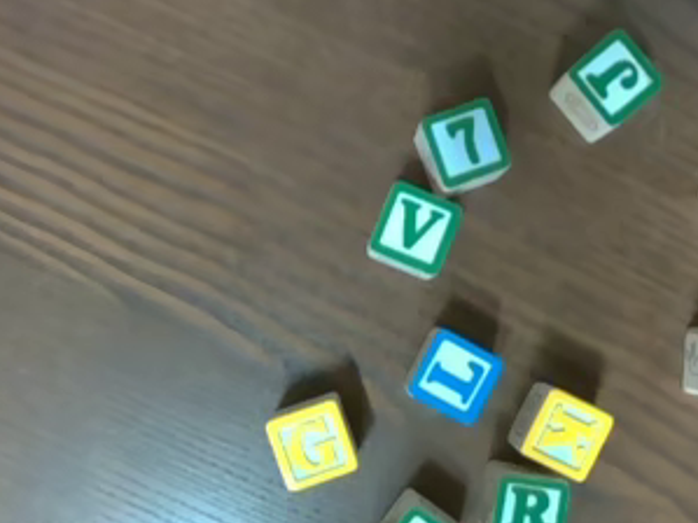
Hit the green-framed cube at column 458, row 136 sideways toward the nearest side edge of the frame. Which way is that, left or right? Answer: right
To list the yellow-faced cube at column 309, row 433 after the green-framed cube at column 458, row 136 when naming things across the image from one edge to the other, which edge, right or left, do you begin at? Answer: right
